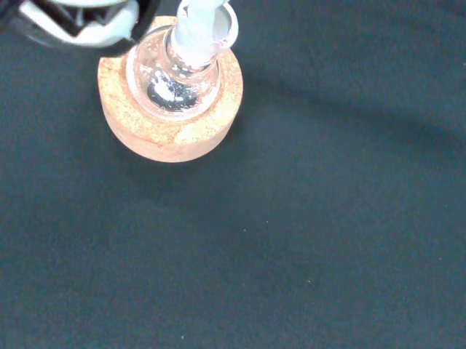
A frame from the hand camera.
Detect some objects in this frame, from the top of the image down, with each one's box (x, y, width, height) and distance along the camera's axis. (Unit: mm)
clear glass flask: [126, 0, 112, 121], 221 mm
round cork stand: [98, 16, 145, 147], 232 mm

